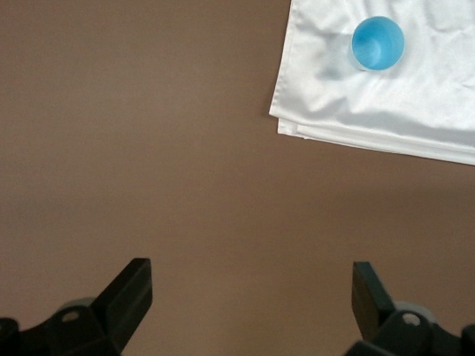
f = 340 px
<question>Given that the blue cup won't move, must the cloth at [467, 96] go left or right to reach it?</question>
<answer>Left</answer>
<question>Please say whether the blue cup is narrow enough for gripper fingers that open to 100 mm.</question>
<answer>Yes</answer>
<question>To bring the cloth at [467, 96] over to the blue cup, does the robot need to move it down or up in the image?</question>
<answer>Up</answer>
